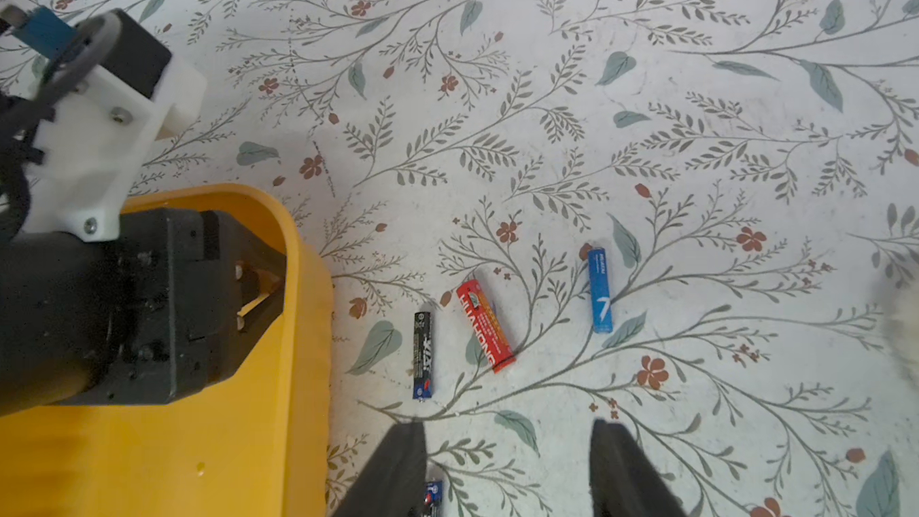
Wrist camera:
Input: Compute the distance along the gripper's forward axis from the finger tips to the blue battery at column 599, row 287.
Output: Approx. 0.138 metres.
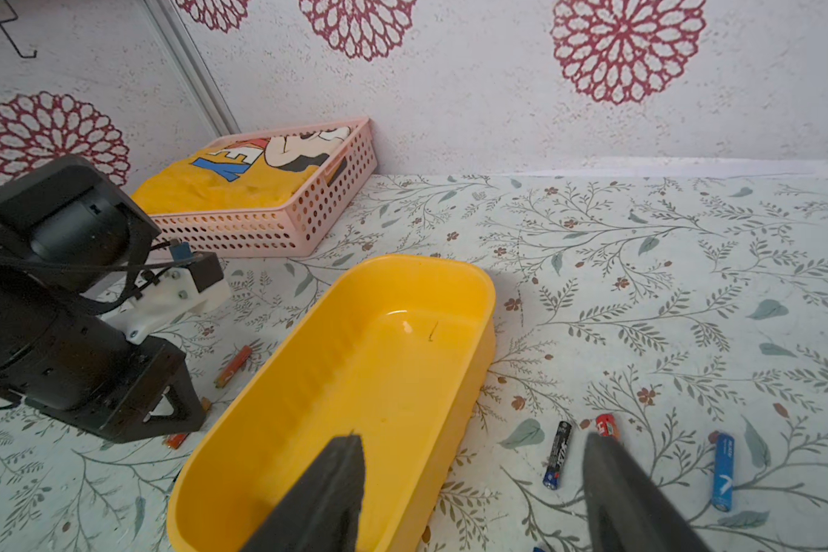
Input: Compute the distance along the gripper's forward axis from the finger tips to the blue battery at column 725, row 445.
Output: Approx. 0.115 metres.
